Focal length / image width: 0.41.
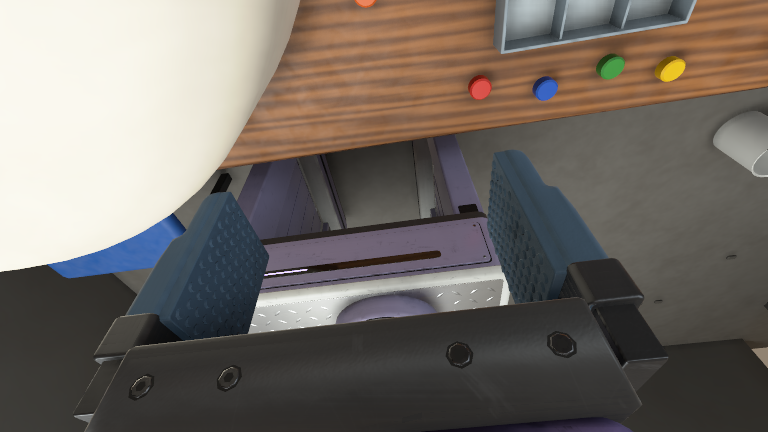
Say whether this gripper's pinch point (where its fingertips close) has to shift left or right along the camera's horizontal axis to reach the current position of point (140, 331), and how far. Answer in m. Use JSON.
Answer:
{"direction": "left", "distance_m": 0.052}

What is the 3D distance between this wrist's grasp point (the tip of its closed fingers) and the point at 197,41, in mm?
205

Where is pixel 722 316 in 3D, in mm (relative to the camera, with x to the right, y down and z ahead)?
(2614, 776, 2571)

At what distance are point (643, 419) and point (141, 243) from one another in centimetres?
346.1

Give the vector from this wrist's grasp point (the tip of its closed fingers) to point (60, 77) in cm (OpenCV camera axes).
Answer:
(-20.7, -8.9, 8.9)

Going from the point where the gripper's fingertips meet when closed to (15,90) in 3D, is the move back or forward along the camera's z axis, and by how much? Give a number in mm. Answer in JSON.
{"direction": "forward", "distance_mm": 89}

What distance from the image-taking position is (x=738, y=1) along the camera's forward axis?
49.3 centimetres

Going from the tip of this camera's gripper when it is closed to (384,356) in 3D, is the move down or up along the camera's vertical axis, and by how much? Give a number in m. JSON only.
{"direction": "down", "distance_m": 0.028}

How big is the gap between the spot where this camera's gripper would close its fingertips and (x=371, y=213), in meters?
1.581

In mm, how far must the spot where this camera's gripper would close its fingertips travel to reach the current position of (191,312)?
67

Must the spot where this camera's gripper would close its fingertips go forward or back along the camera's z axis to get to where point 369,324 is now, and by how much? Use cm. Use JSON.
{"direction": "back", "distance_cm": 6.5}

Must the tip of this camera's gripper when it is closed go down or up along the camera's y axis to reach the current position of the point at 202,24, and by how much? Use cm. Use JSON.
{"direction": "up", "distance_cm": 13.1}

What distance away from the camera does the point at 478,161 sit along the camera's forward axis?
1.514 meters

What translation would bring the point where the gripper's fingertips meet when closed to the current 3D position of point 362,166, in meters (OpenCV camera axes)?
(-0.091, -0.222, 1.380)

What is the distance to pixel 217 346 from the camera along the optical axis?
68 millimetres

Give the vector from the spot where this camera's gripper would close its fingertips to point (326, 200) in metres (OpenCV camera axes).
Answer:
(-0.232, -0.062, 1.250)

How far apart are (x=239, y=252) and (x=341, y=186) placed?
1480 mm

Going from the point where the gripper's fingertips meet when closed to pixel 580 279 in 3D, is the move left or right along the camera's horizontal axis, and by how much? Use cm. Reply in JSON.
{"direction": "right", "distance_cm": 4.9}

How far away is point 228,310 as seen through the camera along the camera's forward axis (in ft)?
0.358

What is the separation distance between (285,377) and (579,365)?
0.168ft
